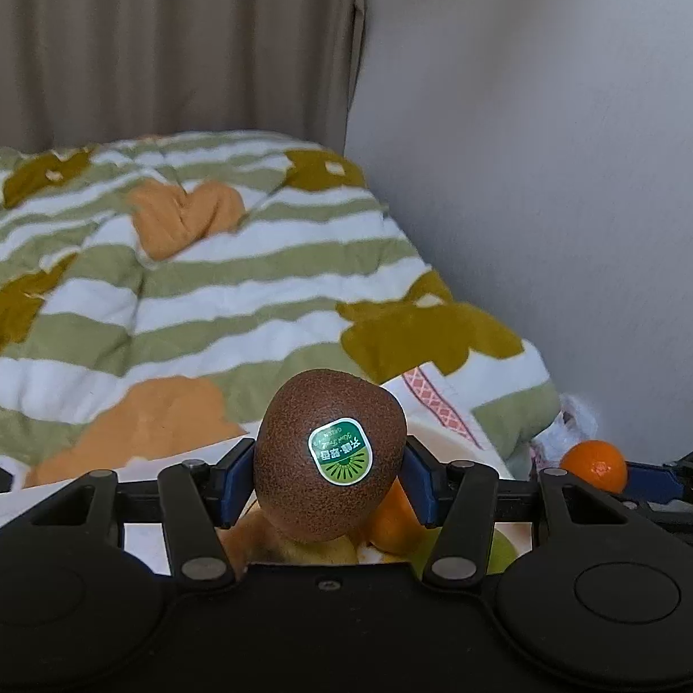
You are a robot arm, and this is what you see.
Operator: Which is further off, the orange at [596, 461] or the kiwi?
A: the orange B: the kiwi
Robot: A
Operator: Find the real distance, not the image one, between the kiwi at [331, 440] and the orange at [596, 461].
A: 52.2 centimeters B: 102.8 centimeters C: 13.4 centimeters D: 26.5 centimeters
Robot: C
Operator: I'd like to know the width of the kiwi.
A: 2.4 centimeters B: 4.6 centimeters
Robot: B
